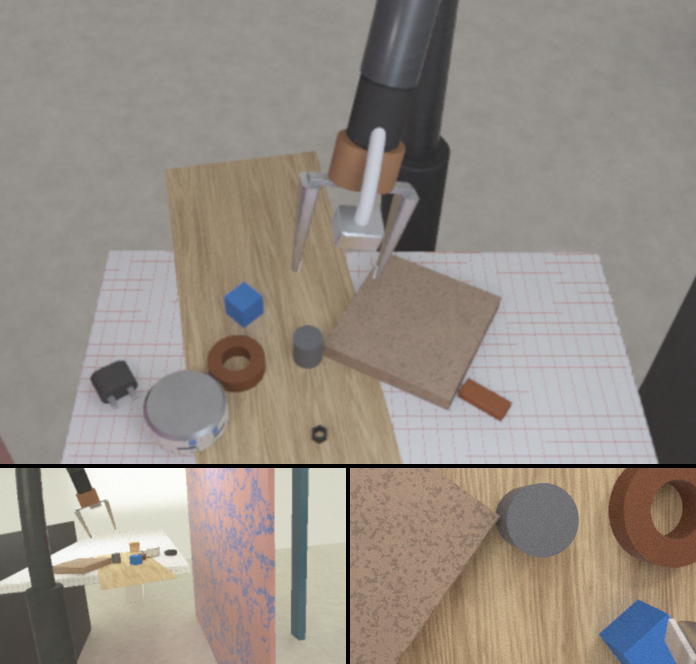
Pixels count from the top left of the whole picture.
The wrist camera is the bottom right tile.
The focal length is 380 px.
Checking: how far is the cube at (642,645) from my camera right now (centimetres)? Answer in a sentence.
From where the picture was taken, the cube at (642,645) is about 19.5 centimetres away.
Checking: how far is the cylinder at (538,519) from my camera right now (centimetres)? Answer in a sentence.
From where the picture was taken, the cylinder at (538,519) is about 16.8 centimetres away.
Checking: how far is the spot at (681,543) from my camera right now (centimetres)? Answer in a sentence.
From where the picture was taken, the spot at (681,543) is about 20.5 centimetres away.
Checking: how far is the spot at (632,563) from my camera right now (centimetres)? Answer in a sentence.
From where the picture was taken, the spot at (632,563) is about 22.2 centimetres away.
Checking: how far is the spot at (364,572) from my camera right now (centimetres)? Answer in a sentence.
From where the picture was taken, the spot at (364,572) is about 17.0 centimetres away.
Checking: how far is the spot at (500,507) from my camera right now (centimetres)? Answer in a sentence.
From where the picture was taken, the spot at (500,507) is about 18.8 centimetres away.
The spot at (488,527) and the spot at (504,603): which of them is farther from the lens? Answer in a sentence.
For the spot at (488,527) versus the spot at (504,603), the deeper object is the spot at (504,603).
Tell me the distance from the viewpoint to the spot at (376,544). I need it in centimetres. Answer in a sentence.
The spot at (376,544) has a depth from the camera of 17.0 centimetres.
